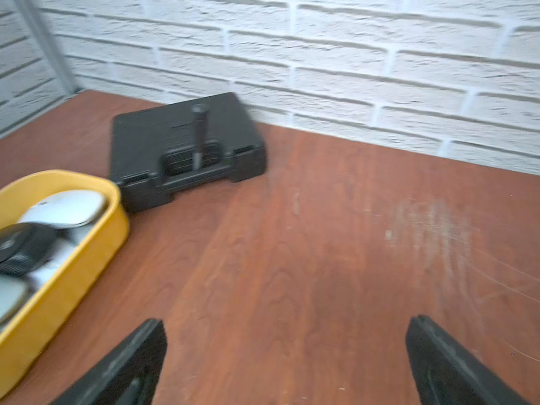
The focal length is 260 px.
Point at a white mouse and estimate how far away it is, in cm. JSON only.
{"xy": [68, 208], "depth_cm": 33.4}
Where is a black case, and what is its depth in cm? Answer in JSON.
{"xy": [154, 145], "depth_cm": 40.5}
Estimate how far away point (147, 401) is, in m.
0.082
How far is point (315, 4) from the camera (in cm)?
41.5
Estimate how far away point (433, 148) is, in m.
0.498
